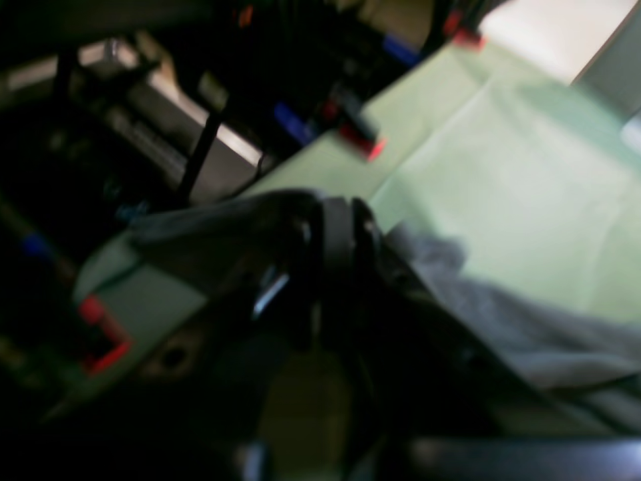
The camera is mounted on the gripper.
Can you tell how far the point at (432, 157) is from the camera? Maybe 0.454 m.
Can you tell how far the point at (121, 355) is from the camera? Maybe 0.271 m.
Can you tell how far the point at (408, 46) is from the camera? Maybe 0.650 m.
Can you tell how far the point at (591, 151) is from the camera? Maybe 0.522 m.
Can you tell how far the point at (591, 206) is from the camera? Maybe 0.455 m.
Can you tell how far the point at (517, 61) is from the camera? Maybe 0.643 m.
